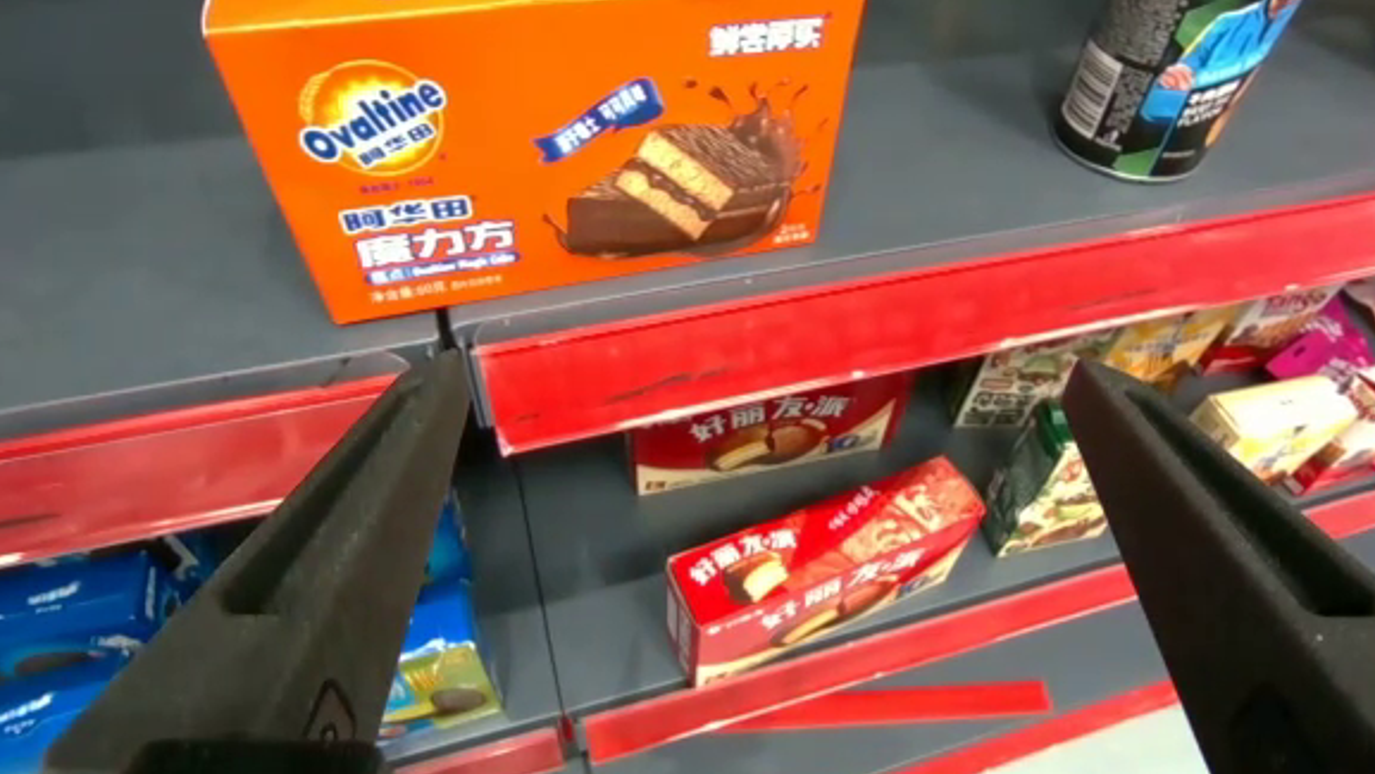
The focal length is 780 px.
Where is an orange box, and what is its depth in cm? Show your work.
Pixel: (542, 132)
Edges: (253, 150), (832, 150)
Size in pixels = 832 - 253 = 579 px
Real size ≈ 18.0 cm
Distance = focal length * real size / size in pixels = 780 * 18.0 / 579 = 24.2 cm
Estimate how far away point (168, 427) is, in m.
0.25
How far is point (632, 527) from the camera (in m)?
0.70
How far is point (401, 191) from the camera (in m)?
0.24
